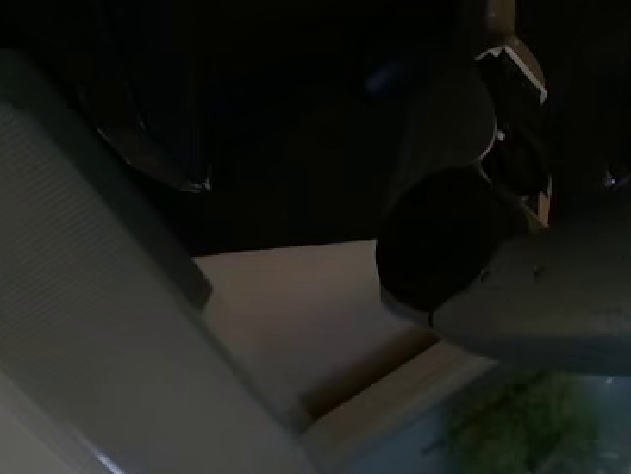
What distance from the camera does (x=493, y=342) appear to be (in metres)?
0.327

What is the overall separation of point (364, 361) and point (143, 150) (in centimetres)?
65.8

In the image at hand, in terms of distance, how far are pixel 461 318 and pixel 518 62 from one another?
0.948 ft

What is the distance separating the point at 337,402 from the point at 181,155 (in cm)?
68.1

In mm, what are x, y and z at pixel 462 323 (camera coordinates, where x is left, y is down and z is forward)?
(-74, 43, 338)

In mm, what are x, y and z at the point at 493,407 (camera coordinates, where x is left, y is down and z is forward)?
(-183, 174, 688)

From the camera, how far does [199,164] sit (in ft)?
0.346

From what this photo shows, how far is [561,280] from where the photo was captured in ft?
0.943

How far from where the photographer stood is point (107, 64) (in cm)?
7.8

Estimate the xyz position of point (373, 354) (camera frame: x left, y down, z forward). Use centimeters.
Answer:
(-6.3, 12.6, 73.1)

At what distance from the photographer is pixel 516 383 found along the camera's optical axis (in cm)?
69.5

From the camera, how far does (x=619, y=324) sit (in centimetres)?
26.8

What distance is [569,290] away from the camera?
11.16 inches

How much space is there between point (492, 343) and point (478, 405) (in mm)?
396

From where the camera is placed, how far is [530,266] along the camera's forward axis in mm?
305

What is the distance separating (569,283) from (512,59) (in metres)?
0.308

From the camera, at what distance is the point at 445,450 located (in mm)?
678
